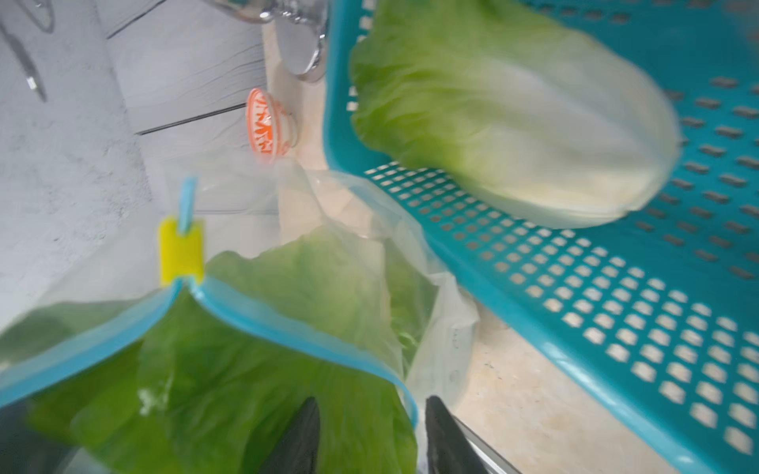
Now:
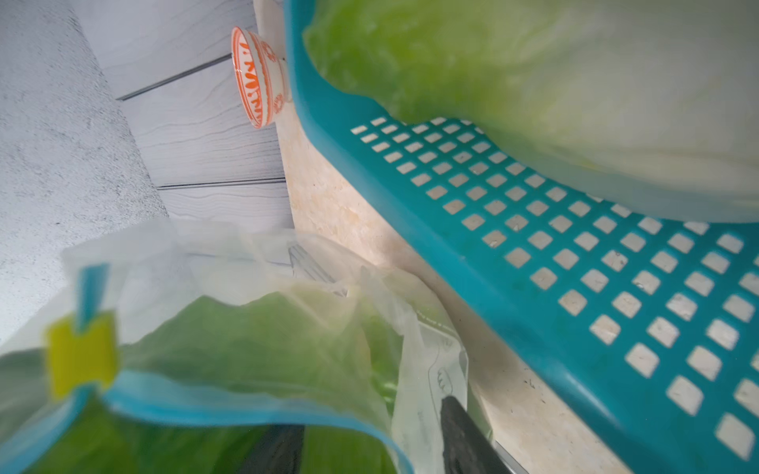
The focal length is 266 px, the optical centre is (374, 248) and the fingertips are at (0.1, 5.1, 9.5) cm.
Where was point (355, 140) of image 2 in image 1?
[367, 177]
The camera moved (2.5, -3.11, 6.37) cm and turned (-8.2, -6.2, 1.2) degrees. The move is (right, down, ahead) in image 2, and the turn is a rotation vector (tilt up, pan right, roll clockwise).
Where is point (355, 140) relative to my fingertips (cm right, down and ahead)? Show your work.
Same point in image 1: (367, 177)
Lens distortion: small
Corrected for the turn = (367, 177) rotated by (8.2, 6.2, -1.2) degrees = (394, 134)
Disparity in x = 394 − 355 = 39 px
Pixels from centre = 394 − 374 = 20 px
Depth = (focal length × move right − pixels from centre × move ahead) / disparity = (266 × 2.5 − 20 × 6.37) / 39 = (665 − 127.4) / 39 = 537.6 / 39 = 13.8 cm
Right of the camera ≈ -1.0 cm
Down from the camera ≈ -5.3 cm
From the fingertips = (right, down, depth) − fingertips = (-1.0, -5.3, 13.8) − (0.1, 5.1, 9.5) = (-1.1, -10.4, 4.3) cm
Between the fingers? no
